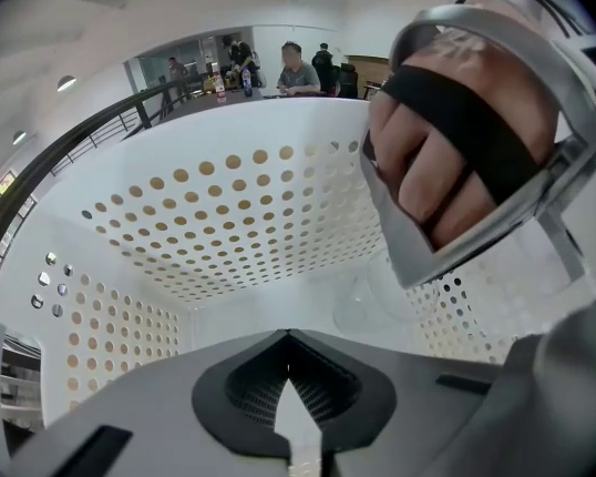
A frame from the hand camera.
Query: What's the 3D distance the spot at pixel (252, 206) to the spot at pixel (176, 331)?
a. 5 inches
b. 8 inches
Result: b. 8 inches
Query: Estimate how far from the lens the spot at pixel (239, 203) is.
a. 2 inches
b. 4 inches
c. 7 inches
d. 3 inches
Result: b. 4 inches
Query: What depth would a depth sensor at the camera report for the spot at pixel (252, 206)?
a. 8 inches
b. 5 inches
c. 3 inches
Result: b. 5 inches
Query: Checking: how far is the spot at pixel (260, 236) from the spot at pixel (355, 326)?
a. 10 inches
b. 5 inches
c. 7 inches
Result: c. 7 inches
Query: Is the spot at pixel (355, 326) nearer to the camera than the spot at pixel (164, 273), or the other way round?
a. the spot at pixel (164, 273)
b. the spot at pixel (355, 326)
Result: a. the spot at pixel (164, 273)
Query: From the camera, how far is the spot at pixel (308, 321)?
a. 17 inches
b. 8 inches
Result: b. 8 inches
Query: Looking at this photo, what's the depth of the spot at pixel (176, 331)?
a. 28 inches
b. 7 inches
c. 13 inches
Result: b. 7 inches
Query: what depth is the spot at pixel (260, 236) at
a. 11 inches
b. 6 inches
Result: b. 6 inches
